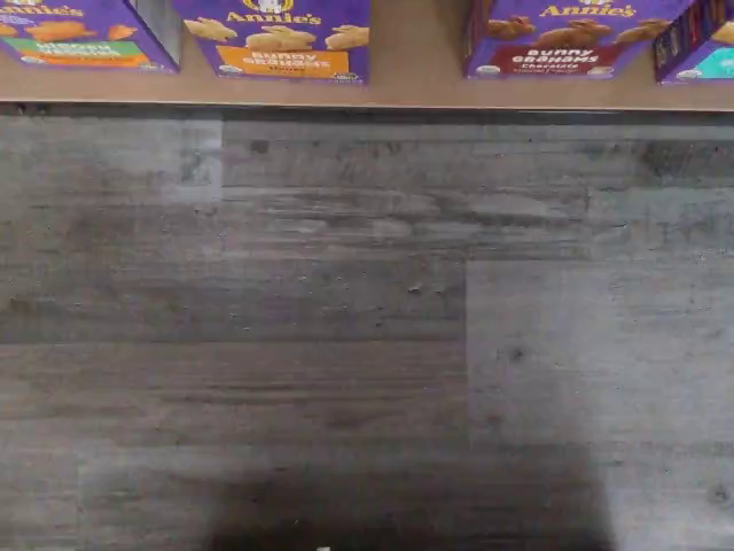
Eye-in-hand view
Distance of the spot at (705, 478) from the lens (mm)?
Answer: 701 mm
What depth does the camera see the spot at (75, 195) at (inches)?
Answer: 27.5 in
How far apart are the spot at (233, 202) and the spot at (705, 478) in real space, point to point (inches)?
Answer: 21.7 in
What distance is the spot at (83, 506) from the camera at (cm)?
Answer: 68.5 cm
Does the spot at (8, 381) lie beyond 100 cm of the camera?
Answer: no
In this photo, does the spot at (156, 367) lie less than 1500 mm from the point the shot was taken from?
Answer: yes
